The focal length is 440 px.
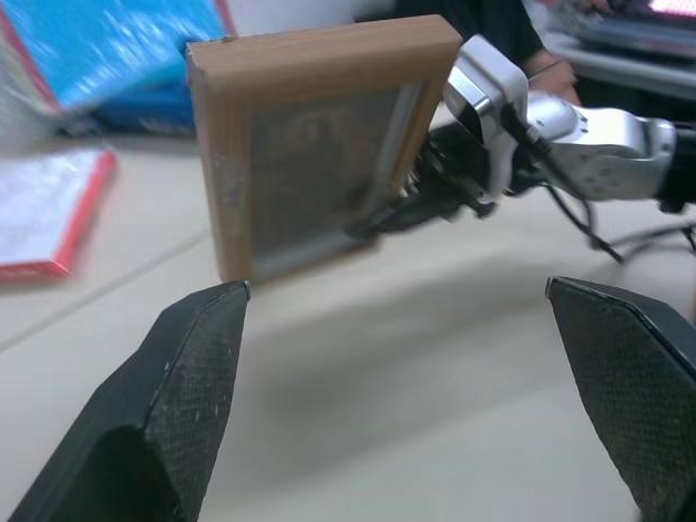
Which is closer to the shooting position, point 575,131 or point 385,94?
point 385,94

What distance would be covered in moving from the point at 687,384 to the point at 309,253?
0.243m

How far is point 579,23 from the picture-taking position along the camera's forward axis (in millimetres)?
889

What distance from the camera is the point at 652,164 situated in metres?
0.294

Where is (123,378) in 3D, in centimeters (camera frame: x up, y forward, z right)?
(-1.7, 6.2, -3.2)

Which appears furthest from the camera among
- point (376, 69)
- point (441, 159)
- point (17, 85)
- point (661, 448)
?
point (17, 85)

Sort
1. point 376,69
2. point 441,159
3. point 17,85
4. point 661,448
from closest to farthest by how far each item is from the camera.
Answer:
point 661,448 < point 376,69 < point 441,159 < point 17,85

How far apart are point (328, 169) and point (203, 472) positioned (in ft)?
0.620

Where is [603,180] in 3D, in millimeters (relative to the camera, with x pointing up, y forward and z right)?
(58, 306, 181)

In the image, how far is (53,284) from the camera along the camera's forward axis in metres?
0.365

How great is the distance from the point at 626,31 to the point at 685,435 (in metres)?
1.058

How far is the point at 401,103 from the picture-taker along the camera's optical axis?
0.218 metres

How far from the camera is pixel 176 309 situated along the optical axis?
7.7 centimetres

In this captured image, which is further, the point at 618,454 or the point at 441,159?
the point at 441,159

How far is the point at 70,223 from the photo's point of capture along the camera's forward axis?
41.4cm

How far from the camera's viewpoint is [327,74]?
0.606ft

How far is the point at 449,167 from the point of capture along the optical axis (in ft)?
0.901

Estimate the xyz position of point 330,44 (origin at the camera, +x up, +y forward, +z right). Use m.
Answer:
(0.091, 0.183, -0.007)

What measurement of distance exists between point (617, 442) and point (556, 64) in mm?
933

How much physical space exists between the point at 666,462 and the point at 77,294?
15.68 inches

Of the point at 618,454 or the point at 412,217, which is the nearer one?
the point at 618,454

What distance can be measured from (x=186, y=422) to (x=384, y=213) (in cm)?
22.6

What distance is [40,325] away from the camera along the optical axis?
330mm
